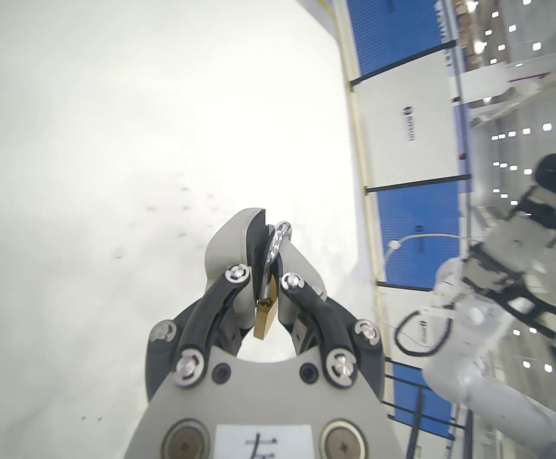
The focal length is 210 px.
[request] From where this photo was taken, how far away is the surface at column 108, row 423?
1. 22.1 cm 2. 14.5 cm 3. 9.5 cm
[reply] 2.
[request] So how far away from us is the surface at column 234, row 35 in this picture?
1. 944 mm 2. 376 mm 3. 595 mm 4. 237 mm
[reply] 4.
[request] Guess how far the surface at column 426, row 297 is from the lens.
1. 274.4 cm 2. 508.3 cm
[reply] 1.
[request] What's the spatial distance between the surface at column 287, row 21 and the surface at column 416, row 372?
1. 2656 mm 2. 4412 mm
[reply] 2.
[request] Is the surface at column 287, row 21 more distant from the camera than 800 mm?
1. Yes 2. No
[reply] 2.
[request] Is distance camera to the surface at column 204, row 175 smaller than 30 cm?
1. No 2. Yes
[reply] 2.
